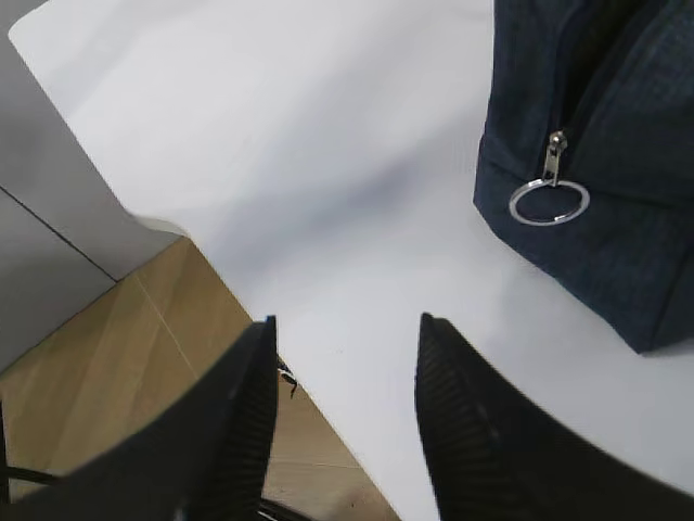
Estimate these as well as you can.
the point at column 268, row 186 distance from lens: 0.388 m.
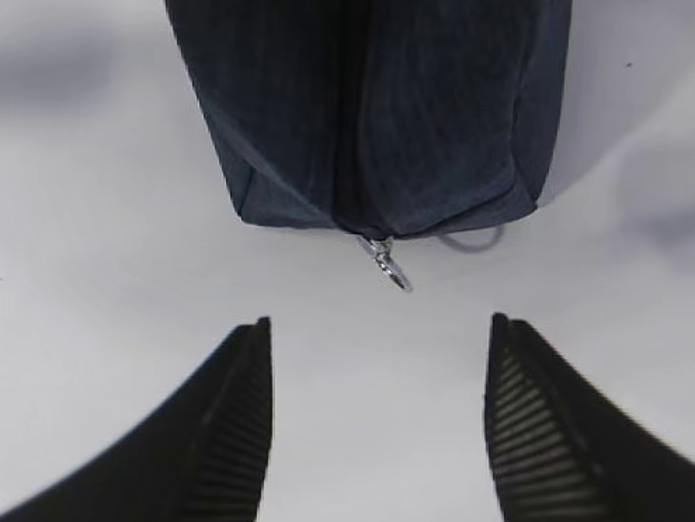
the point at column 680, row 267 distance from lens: 0.304 m.
